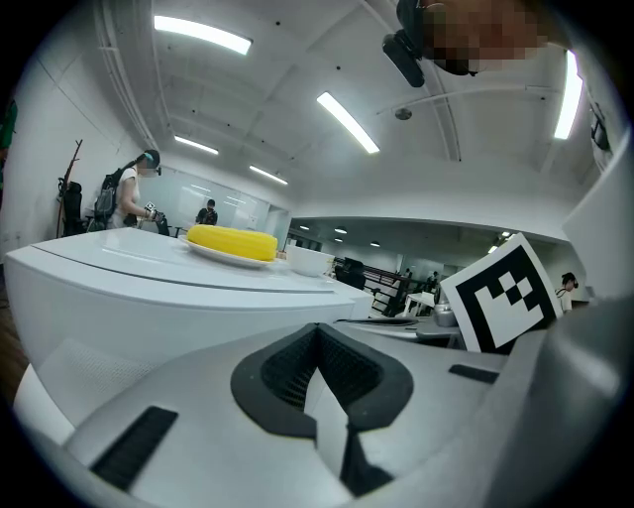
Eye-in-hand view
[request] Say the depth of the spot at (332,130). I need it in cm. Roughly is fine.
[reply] 272 centimetres
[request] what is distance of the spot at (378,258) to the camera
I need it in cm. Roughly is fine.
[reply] 442 centimetres
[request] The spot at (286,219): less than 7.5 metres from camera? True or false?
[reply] true
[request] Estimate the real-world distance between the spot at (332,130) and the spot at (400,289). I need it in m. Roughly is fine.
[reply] 3.55 metres
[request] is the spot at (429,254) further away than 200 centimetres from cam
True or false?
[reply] true
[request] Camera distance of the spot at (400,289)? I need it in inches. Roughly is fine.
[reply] 99 inches
